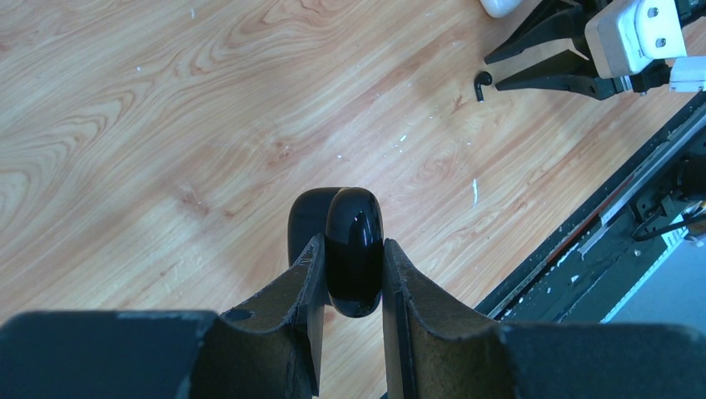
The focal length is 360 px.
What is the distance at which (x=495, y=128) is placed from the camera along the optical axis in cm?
40.5

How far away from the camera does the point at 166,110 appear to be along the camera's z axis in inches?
11.92

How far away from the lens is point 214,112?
1.031 ft

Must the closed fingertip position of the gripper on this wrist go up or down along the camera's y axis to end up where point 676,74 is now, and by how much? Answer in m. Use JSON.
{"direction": "up", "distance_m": 0.097}

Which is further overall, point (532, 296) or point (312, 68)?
point (532, 296)

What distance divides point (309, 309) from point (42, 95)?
322mm

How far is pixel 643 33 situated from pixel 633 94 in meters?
0.314

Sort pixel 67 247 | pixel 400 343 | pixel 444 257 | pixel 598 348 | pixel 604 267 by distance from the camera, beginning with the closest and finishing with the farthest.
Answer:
pixel 598 348, pixel 400 343, pixel 67 247, pixel 444 257, pixel 604 267

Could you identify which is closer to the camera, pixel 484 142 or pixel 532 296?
pixel 484 142

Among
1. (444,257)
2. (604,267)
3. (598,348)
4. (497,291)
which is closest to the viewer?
(598,348)

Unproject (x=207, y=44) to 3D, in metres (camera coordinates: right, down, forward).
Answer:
(-0.131, -0.137, 0.307)

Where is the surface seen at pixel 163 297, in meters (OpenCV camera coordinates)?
(-0.173, 0.084, 0.316)

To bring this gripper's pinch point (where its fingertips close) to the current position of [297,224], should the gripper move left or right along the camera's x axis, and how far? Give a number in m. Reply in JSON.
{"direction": "left", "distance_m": 0.026}

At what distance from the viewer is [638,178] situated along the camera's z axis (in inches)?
18.91

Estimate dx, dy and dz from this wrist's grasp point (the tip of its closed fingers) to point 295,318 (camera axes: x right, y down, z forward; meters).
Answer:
(-0.012, 0.006, -0.076)

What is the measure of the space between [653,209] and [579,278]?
0.484 ft

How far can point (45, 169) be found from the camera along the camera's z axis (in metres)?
0.281

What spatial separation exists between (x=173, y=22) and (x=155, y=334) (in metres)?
0.341

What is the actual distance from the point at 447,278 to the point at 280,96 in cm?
26.1

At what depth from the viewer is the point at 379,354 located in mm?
388

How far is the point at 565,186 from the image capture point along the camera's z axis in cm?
44.5

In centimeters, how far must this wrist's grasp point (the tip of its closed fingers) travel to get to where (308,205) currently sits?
2.8

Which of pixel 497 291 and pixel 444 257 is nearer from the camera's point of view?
pixel 444 257

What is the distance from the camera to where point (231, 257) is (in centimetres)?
33.1

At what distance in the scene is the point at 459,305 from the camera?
0.085 metres

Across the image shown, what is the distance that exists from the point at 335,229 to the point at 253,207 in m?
0.217

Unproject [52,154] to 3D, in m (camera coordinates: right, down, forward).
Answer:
(-0.243, -0.039, 0.281)
